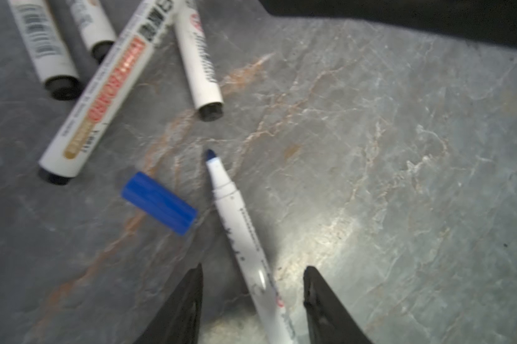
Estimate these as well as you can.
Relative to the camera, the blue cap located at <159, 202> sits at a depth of ninety-nine millimetres.
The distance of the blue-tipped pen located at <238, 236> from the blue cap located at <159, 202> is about forty-one millimetres.
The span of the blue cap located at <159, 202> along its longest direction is thirty-five millimetres.
